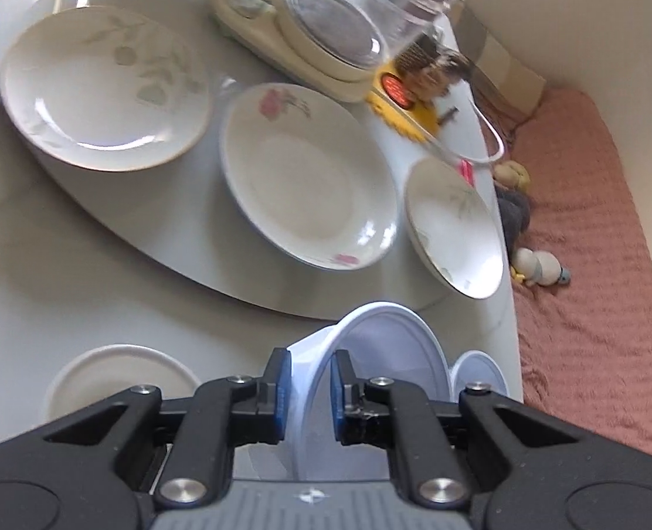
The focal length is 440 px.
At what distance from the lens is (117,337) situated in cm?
29.8

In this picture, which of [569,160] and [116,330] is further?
[569,160]

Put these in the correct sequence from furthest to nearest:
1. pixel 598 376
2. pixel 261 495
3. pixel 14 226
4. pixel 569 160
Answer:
1. pixel 569 160
2. pixel 598 376
3. pixel 14 226
4. pixel 261 495

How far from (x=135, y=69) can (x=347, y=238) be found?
0.851 feet

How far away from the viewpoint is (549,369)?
4.488 feet

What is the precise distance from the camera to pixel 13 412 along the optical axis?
233 millimetres

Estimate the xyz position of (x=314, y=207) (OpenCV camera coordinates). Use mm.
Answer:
(-11, -56, 429)

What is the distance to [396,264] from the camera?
0.479 meters

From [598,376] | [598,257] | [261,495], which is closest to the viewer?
[261,495]

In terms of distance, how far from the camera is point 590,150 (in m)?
1.634

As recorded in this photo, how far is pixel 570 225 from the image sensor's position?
154.6 centimetres

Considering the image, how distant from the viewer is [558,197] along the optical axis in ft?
5.300

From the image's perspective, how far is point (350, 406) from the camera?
4.31 inches

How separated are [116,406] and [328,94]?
455 mm

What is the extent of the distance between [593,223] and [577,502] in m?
1.775

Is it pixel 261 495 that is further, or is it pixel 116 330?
pixel 116 330

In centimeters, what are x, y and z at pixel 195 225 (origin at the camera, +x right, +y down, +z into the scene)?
(-10.6, -3.2, 35.3)

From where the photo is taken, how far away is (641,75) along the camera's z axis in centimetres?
162.6

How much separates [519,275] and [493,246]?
0.957 metres

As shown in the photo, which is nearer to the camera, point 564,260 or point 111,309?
point 111,309

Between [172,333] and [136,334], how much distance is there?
0.096 ft

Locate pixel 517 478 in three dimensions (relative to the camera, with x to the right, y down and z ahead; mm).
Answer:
(32, 35, 63)

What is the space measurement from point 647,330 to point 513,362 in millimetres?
1070
